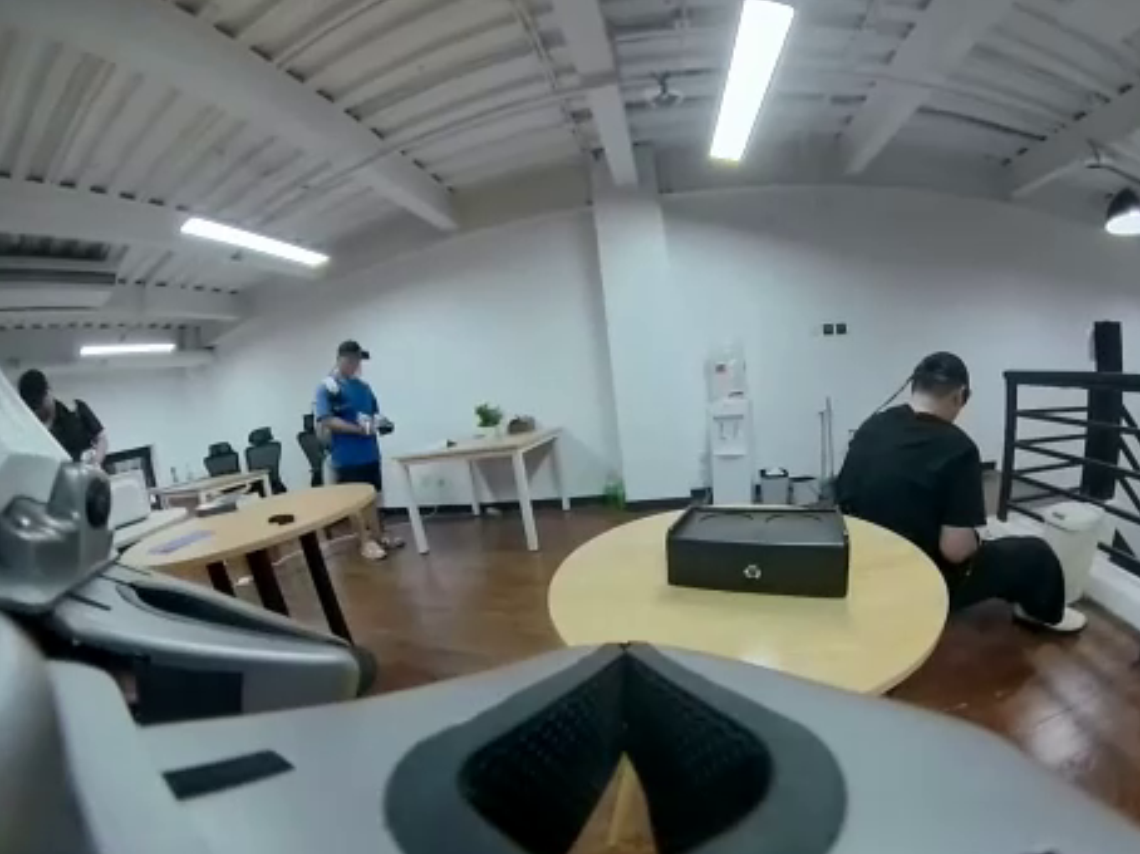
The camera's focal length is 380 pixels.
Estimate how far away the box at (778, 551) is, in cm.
50.0
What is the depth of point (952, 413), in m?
1.037
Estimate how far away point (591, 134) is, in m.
2.354
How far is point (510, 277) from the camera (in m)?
3.090
